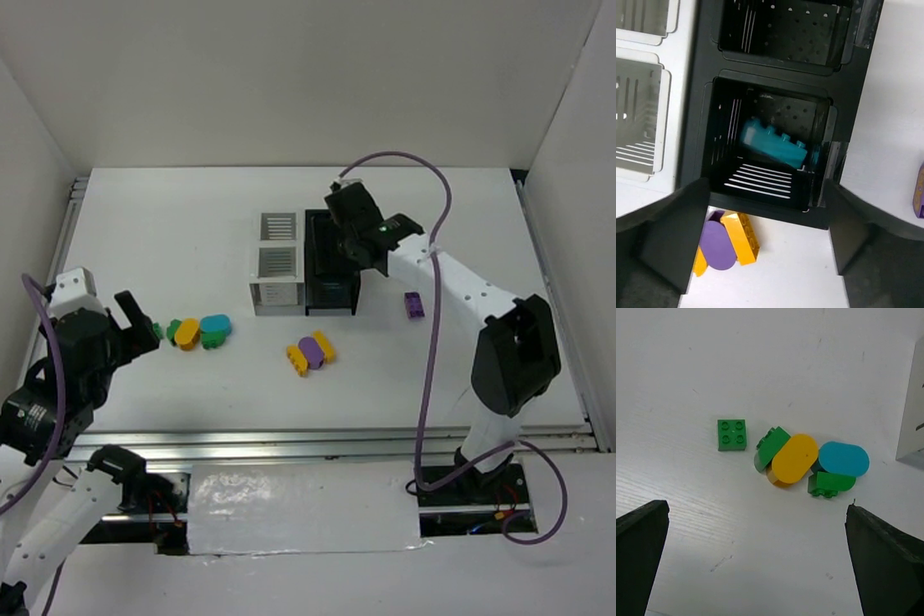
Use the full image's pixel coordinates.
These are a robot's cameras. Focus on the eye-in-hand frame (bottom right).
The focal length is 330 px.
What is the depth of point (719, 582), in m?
0.353
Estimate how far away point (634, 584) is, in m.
0.114
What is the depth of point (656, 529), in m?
0.137
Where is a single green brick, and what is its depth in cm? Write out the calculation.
Position in the image: (731, 434)
Endpoints: (732, 419), (732, 450)
Span in pixels = 450 − 419 = 31 px
Real span ≈ 3.5 cm
Distance = focal length × real span ÷ span in pixels = 330 × 3.5 ÷ 31 = 37.3 cm
